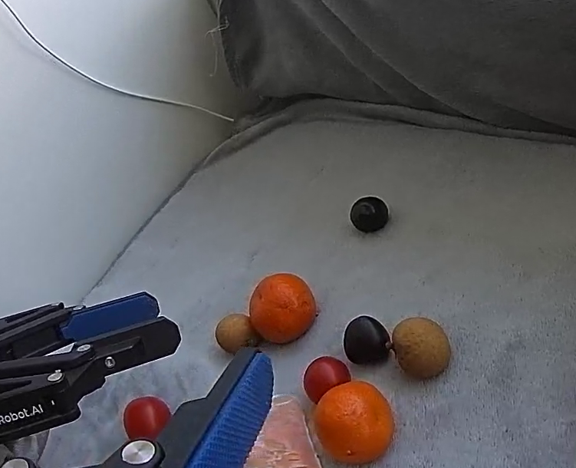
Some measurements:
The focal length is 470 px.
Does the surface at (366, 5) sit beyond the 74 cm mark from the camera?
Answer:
no
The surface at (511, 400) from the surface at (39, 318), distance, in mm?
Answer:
260 mm
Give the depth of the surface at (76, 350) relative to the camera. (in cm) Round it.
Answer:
20 cm
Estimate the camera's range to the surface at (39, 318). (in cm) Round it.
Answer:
25 cm
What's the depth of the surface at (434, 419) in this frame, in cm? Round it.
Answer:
20 cm
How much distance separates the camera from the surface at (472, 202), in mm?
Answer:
282 mm
